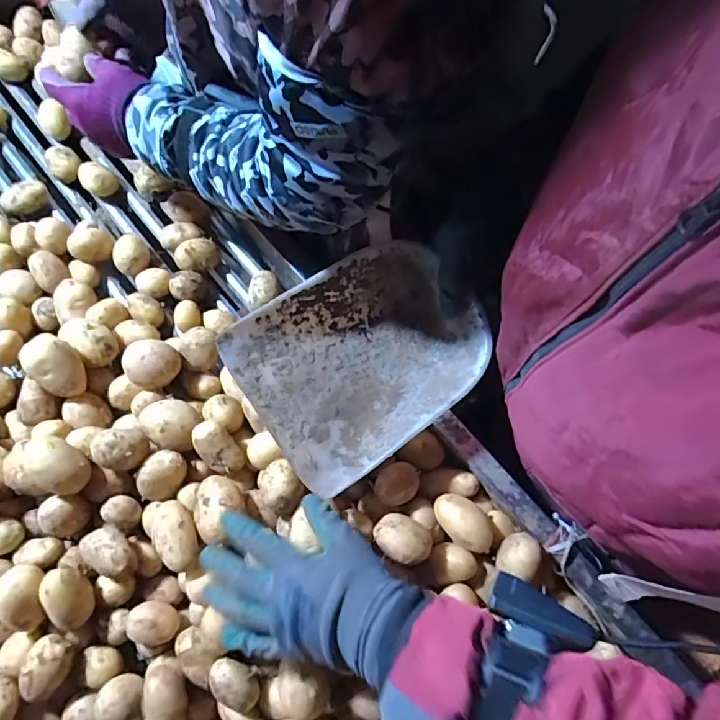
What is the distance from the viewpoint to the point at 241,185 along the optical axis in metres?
0.424

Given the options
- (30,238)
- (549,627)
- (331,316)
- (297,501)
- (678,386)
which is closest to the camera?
(678,386)

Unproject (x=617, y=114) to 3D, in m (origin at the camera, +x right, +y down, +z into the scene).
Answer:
(0.132, -0.126, 0.252)

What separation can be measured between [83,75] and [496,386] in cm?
56.1

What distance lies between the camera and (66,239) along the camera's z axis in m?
0.615

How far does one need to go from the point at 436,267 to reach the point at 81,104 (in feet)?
1.283

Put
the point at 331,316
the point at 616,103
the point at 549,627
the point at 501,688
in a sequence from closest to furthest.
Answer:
the point at 616,103
the point at 501,688
the point at 549,627
the point at 331,316

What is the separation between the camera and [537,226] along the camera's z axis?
325mm

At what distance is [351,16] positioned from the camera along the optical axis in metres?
0.259

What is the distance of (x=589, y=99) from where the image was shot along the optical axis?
0.285 m

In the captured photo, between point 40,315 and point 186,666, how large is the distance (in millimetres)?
424

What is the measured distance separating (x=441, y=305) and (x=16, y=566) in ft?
1.581

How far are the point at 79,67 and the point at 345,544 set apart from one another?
55.1 cm

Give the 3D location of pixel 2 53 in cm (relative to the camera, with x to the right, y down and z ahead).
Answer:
(-52.0, -44.5, 71.3)

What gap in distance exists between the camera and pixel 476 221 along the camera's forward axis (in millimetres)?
481

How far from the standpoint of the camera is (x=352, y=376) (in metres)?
0.520

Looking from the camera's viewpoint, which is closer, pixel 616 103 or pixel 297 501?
pixel 616 103

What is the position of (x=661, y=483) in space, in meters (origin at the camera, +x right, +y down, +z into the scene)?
(0.148, 0.061, 0.241)

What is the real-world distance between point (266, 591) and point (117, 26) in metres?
0.612

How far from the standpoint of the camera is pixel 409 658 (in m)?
0.317

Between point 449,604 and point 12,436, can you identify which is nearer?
point 449,604

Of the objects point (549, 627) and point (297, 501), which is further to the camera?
point (297, 501)

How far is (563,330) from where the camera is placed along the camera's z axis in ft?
1.039
